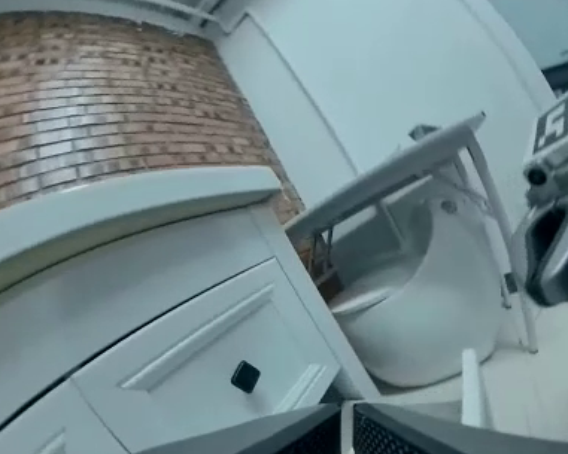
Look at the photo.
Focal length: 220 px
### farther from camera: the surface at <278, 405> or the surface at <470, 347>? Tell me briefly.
The surface at <470, 347>.

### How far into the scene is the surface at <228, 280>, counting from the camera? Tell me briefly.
283mm, roughly.

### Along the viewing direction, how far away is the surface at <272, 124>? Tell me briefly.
Roughly 1459mm from the viewpoint.

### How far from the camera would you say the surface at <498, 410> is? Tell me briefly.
I'd say 283mm.

